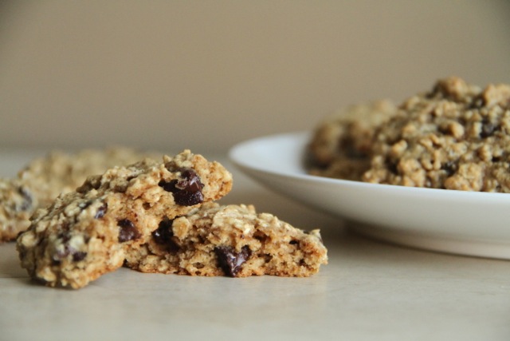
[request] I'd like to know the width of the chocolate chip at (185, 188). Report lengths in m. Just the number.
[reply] 0.014
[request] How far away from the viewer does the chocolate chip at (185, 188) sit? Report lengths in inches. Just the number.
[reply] 11.7
